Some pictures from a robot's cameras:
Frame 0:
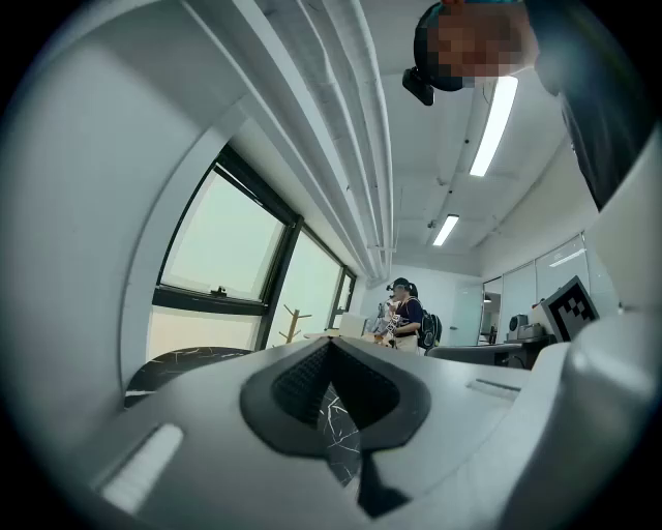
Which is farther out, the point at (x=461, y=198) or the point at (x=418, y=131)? the point at (x=461, y=198)
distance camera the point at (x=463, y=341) 3.23 m
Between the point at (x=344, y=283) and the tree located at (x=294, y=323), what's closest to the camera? the tree located at (x=294, y=323)
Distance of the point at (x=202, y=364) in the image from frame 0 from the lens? 0.46 m
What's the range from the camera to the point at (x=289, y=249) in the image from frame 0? 1.35 m
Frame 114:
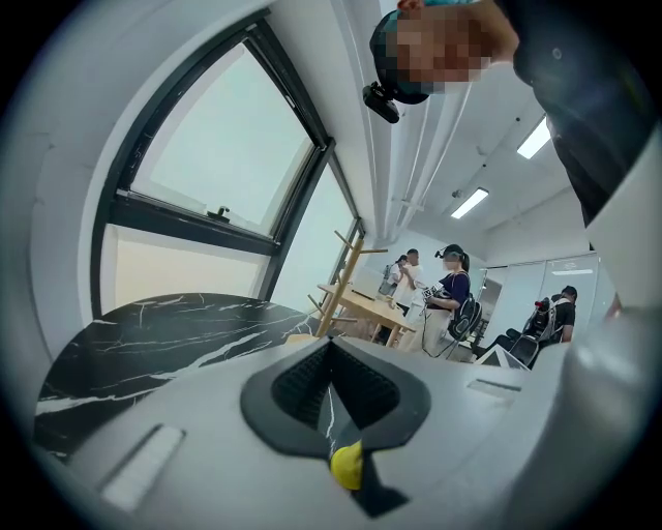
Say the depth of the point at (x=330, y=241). 2.03 m
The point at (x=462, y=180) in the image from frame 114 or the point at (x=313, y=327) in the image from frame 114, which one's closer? the point at (x=313, y=327) in the image from frame 114
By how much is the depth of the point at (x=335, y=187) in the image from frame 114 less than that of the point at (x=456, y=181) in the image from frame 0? 0.53 m
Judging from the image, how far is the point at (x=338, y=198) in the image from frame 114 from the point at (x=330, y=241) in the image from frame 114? 0.57 m
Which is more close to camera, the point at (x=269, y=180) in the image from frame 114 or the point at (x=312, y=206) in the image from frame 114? the point at (x=269, y=180) in the image from frame 114
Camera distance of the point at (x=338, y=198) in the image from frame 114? 1.73 m
